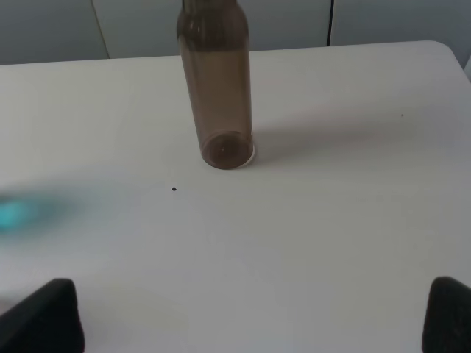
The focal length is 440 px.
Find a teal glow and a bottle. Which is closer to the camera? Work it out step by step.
Teal glow: pixel (18, 213), depth ≈ 47.8 cm
Bottle: pixel (215, 88), depth ≈ 40.5 cm
Compare the depths: 40.5 < 47.8
Closer: bottle
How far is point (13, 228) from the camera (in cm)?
46.6
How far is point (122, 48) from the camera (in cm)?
80.3
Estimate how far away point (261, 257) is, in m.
0.41
